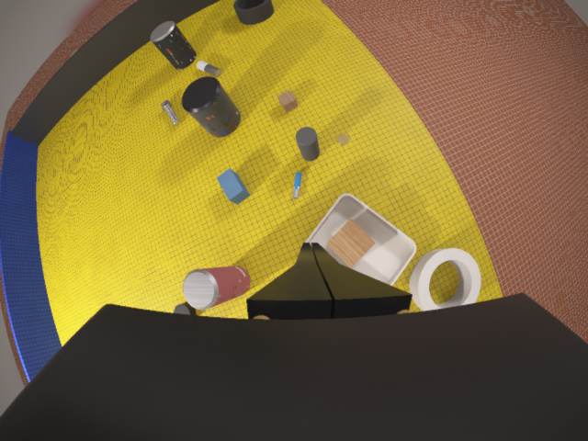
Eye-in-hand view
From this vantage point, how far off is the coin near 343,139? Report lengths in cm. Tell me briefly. Close to 43.3cm.
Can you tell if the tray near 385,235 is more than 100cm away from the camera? No
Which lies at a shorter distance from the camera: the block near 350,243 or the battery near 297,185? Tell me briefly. Should be the block.
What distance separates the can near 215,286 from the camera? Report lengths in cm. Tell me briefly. About 30.0cm from the camera.
